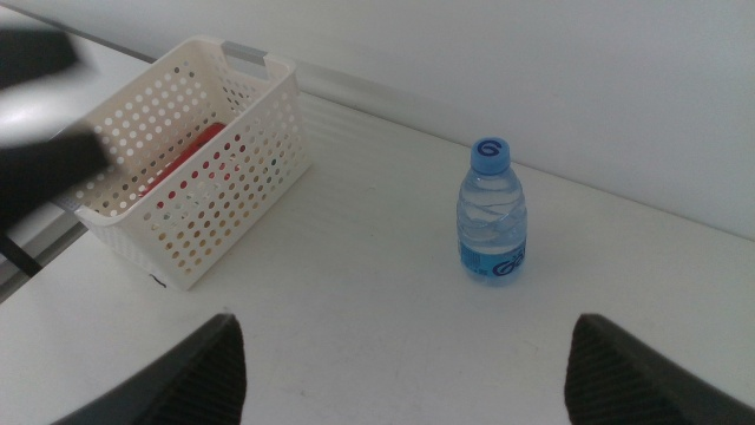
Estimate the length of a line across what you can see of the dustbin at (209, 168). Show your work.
Physical size ~ 21.7 cm
Edges: (125, 85), (259, 217)
Apparent size = sqrt((259 - 125)**2 + (217 - 85)**2) = 188 px
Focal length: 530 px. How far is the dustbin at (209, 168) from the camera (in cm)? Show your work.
Distance from the camera = focal length * physical size / apparent size = 530 * 21.7 / 188 = 61.2 cm
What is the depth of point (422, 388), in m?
0.478
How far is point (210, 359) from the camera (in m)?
0.099
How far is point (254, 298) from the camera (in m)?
0.571
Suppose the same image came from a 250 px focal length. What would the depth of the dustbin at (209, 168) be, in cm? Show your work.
Distance from the camera = focal length * physical size / apparent size = 250 * 21.7 / 188 = 28.9 cm
